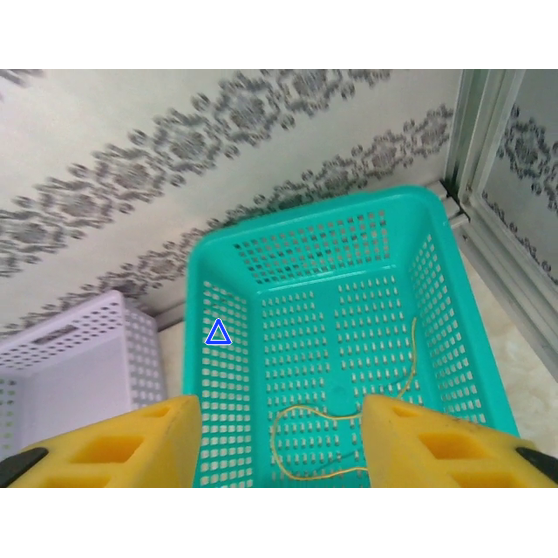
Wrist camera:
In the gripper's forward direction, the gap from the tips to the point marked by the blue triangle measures 24.2 cm.
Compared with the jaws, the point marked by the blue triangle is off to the left.
